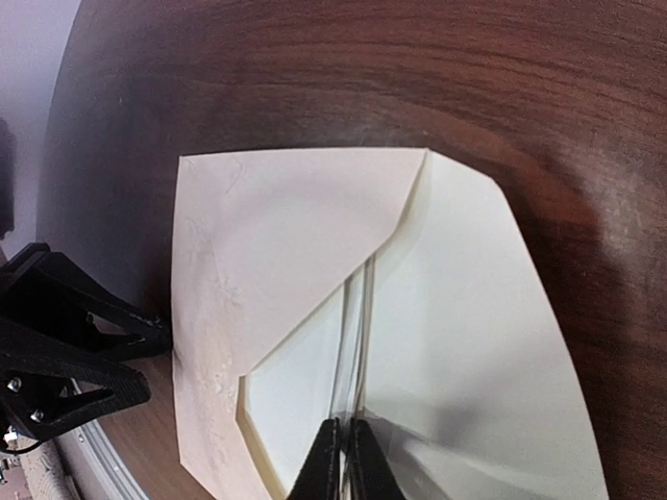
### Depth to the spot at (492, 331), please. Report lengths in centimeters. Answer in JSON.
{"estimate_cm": 7.0}

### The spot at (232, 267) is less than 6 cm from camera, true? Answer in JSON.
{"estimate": false}

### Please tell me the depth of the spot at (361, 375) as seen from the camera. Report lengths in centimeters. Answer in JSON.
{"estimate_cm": 9.0}

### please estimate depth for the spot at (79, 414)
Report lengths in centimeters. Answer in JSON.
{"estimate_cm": 11.5}

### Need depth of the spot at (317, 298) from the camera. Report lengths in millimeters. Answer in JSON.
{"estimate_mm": 97}

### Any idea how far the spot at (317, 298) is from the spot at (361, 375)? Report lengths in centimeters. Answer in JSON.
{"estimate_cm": 2.4}

